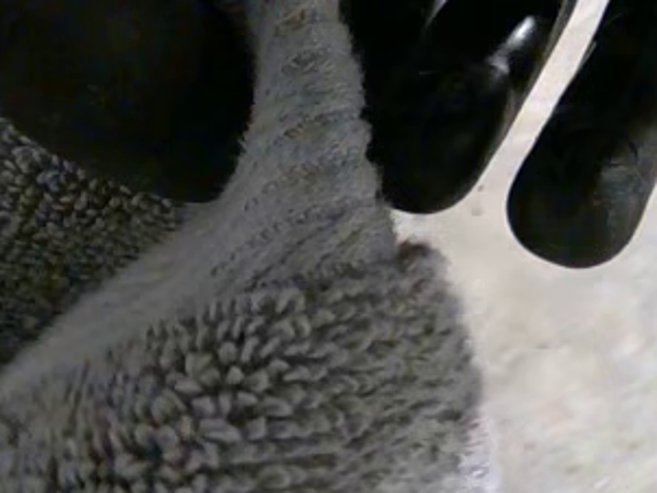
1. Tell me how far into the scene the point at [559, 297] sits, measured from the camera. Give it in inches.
24.0in
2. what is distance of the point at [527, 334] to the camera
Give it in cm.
59.1cm
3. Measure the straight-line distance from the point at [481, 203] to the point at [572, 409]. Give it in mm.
160mm
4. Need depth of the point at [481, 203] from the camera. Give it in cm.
63.4cm
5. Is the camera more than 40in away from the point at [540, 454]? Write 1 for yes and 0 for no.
0
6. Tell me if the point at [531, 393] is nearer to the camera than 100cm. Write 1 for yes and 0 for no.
1
